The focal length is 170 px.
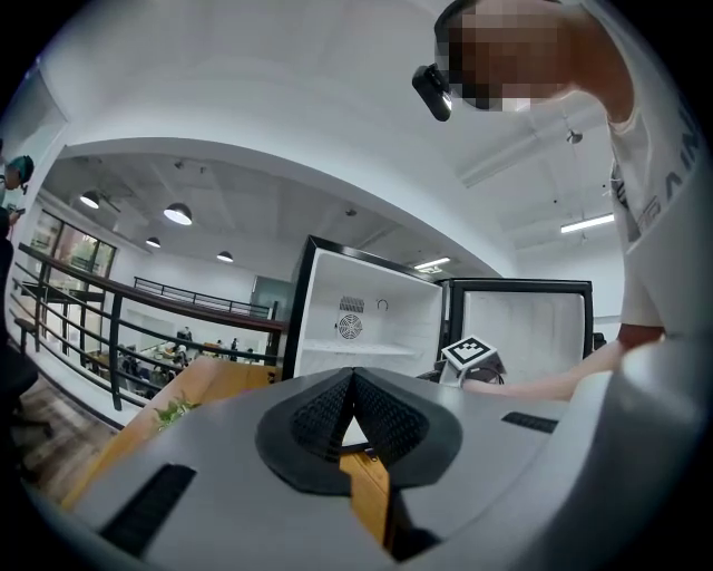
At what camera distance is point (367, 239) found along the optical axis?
3.856m

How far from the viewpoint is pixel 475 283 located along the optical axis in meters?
0.394

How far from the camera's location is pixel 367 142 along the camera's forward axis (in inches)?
59.92

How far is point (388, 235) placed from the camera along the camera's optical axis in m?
3.575

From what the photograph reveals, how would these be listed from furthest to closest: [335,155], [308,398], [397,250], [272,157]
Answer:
1. [397,250]
2. [335,155]
3. [272,157]
4. [308,398]

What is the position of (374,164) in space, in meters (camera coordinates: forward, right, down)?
(1.505, 0.227, -1.256)

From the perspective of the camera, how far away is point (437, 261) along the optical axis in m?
4.336

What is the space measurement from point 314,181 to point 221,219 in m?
3.485

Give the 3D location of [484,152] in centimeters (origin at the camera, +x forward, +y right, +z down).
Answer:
(175.7, 199.1, -204.0)

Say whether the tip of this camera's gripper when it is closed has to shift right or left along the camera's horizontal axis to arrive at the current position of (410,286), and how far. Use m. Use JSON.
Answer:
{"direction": "right", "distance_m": 0.157}

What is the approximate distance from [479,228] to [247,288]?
622.8 centimetres

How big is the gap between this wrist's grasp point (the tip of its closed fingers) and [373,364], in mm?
530

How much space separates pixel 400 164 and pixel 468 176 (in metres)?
1.498

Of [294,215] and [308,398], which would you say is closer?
[308,398]

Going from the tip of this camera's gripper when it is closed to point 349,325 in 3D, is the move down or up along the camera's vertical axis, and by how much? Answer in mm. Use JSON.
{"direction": "down", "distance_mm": 74}

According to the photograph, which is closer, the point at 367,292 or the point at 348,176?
the point at 367,292

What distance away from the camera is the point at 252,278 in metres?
5.050

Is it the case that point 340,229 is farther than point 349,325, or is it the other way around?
point 340,229

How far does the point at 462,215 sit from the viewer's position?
2178 millimetres

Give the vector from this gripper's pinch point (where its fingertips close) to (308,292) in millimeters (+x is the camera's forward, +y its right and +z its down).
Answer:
(195, -91, -42)

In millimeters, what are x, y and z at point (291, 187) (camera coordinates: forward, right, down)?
(2473, -1019, -1637)

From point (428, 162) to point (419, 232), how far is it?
46.31 inches

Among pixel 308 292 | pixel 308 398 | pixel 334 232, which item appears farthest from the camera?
pixel 334 232

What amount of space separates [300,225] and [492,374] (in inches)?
154.62

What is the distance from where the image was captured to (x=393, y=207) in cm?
154.3

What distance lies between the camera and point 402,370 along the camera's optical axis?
517 millimetres

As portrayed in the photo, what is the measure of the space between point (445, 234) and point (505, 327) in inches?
71.87
